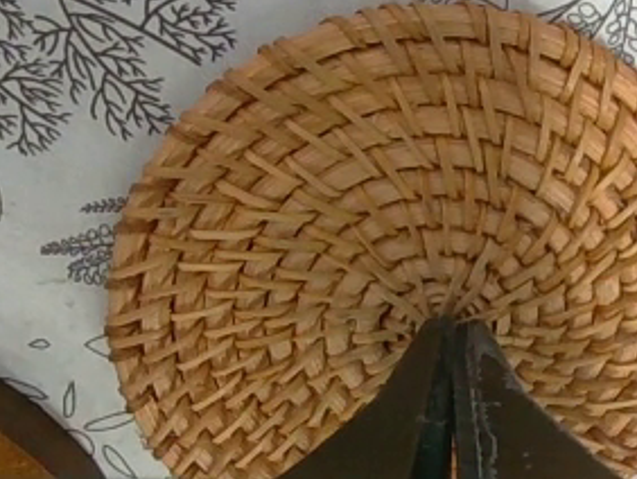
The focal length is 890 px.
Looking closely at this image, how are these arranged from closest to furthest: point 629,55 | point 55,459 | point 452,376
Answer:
point 452,376
point 629,55
point 55,459

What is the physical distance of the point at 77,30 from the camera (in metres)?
0.138

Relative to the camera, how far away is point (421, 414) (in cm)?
9.9

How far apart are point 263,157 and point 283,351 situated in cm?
3.4

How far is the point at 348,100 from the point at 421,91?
0.011 metres

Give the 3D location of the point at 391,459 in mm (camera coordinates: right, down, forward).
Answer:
(7, 22, 87)

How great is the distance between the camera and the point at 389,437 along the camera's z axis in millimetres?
93

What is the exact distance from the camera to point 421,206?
0.142 meters

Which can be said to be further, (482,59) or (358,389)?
(358,389)

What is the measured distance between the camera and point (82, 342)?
0.158 metres

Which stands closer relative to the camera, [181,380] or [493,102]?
[493,102]

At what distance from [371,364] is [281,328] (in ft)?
0.055

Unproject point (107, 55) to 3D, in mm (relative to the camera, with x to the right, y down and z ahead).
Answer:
(-31, -28, 139)

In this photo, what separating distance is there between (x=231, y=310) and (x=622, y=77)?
0.074 meters

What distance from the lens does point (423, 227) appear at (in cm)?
14.4

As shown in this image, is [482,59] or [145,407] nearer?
[482,59]

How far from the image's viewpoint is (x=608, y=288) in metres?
0.146

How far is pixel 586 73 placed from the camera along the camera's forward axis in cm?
13.4

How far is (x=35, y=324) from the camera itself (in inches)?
6.17

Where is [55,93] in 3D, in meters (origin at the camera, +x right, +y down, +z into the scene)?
(-0.039, -0.022, 0.142)

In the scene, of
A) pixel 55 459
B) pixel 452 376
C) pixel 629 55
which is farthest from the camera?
pixel 55 459

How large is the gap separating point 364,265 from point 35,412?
2.48 inches

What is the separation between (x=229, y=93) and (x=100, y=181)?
0.087 ft
